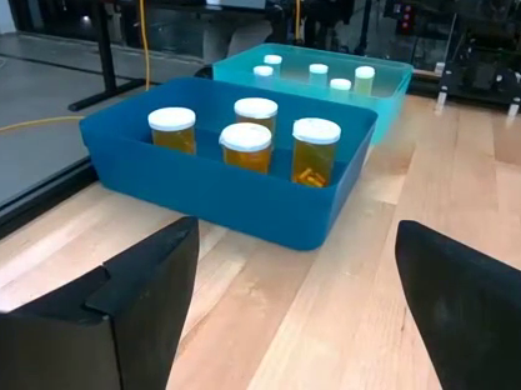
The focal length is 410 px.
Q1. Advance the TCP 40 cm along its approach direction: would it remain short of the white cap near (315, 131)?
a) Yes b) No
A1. b

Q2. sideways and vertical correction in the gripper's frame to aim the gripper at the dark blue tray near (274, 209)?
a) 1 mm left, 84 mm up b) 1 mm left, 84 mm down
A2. b

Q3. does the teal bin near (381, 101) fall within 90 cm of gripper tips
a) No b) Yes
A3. b

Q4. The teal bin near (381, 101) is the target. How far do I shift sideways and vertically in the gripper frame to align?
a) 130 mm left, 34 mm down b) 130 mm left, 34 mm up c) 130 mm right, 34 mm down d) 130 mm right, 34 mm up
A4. c

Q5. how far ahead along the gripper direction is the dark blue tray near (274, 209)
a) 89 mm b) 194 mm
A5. b

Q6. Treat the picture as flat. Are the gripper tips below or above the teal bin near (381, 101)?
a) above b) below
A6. b

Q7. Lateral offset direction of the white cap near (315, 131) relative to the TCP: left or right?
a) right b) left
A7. a

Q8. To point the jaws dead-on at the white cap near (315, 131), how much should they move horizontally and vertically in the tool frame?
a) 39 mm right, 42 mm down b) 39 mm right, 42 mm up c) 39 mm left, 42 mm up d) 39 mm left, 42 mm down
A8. a

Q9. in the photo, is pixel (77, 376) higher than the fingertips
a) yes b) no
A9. b

